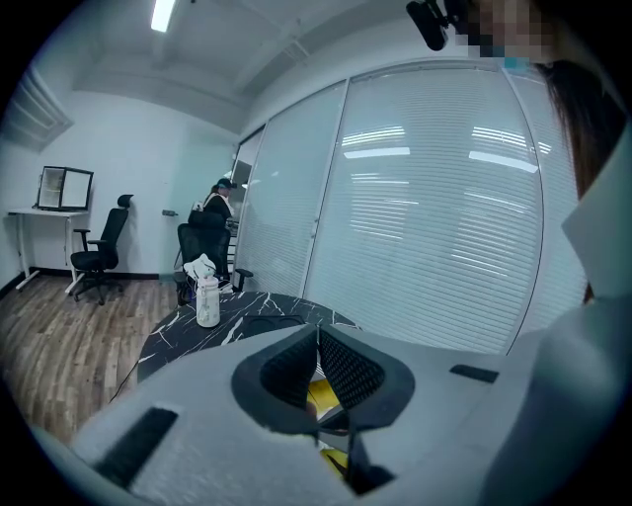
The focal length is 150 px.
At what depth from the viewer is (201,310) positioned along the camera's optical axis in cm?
38.9

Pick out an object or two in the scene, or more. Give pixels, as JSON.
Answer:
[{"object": "yellow box", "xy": [323, 395]}]

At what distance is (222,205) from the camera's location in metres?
1.448

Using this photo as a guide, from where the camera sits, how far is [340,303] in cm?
77.6

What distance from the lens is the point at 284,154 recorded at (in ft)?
3.788

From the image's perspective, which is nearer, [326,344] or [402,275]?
[326,344]

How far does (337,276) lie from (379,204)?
43.0 centimetres

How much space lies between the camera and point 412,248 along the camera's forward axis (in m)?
0.575

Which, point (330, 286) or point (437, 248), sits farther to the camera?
point (330, 286)

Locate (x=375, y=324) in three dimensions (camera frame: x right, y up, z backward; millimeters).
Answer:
(289, -354, -649)

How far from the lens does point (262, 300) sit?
70.4 centimetres

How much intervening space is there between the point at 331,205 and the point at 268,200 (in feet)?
2.240

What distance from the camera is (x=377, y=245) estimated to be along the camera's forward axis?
0.672 meters

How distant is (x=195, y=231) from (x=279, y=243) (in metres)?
0.884

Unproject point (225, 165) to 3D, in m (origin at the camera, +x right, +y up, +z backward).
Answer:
(-1.457, 1.390, -1.995)

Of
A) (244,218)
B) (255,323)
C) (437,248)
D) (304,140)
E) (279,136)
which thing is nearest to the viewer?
(255,323)

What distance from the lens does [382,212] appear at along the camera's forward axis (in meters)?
0.661

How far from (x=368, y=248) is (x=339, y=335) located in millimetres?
668
